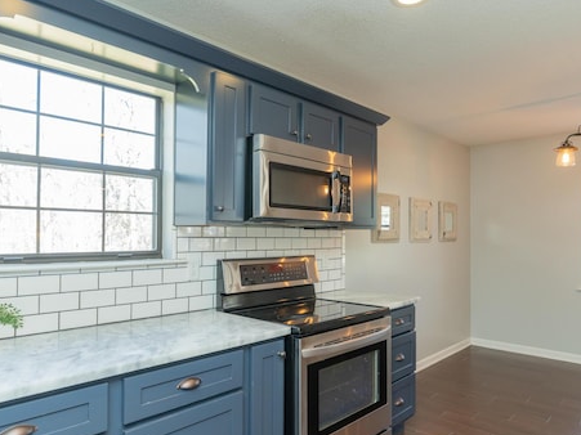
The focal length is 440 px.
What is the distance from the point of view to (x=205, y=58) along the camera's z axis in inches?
87.0

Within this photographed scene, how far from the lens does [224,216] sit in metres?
2.30

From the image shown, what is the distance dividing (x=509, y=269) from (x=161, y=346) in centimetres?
457

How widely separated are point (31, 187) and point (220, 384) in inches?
48.9

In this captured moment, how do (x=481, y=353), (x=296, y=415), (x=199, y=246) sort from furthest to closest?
(x=481, y=353) > (x=199, y=246) > (x=296, y=415)

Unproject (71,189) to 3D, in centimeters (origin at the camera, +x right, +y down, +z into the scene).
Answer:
(-106, -13, 220)

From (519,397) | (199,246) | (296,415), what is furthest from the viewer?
(519,397)

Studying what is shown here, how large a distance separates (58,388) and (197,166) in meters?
1.23

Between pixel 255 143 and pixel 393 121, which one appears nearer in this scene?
pixel 255 143

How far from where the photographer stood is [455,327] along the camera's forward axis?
5.05 meters

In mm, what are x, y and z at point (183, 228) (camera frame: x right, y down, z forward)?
(-589, 62, 2471)

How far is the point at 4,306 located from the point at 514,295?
5022 mm

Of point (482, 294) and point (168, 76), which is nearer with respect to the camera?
point (168, 76)

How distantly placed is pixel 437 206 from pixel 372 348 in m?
2.67

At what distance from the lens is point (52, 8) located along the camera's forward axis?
1.72 metres

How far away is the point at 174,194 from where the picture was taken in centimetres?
246

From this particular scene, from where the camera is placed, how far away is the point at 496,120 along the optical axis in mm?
4175

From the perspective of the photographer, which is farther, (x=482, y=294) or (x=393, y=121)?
(x=482, y=294)

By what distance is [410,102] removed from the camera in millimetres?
3663

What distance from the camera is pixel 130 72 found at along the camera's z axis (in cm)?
227

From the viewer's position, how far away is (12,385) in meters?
1.28

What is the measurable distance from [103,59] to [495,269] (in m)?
4.75

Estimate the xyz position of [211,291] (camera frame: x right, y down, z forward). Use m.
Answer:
(-0.45, 0.43, 2.57)
